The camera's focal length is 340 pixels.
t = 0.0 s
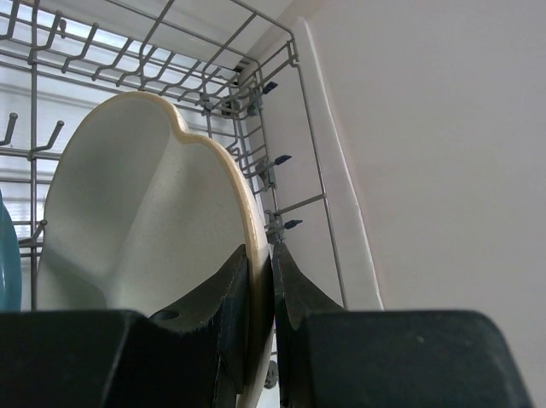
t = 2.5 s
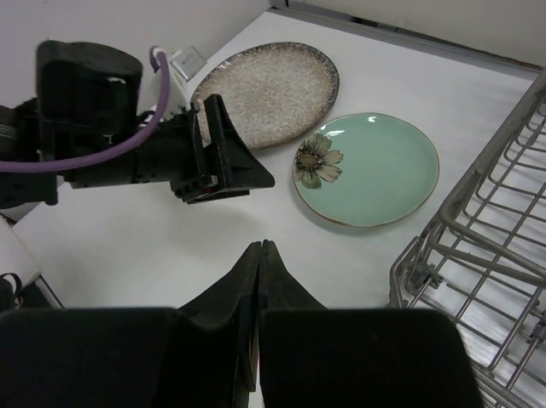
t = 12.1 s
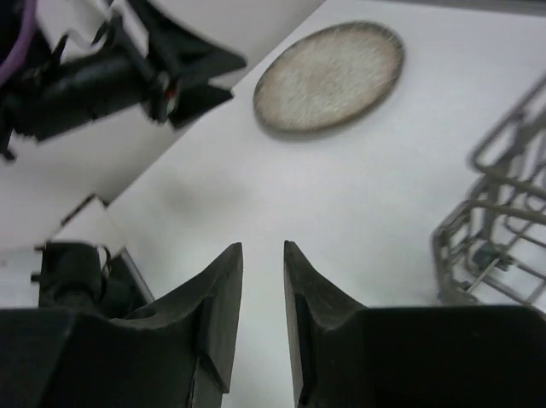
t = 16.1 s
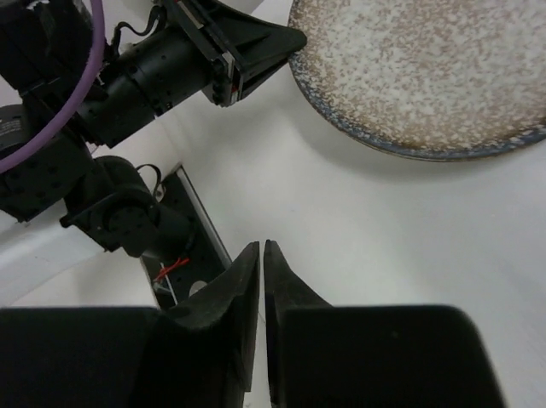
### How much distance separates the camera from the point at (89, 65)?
22.0 centimeters, roughly.

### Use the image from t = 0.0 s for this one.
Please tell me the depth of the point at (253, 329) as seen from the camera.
Its depth is about 11.3 centimeters.

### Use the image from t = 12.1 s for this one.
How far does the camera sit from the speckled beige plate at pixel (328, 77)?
The camera is 59.9 centimeters from the speckled beige plate at pixel (328, 77).

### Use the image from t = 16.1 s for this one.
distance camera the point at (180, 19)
Somewhere near 26.4 centimeters.

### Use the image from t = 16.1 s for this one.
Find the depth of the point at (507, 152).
The camera is 25.1 centimeters from the point at (507, 152).

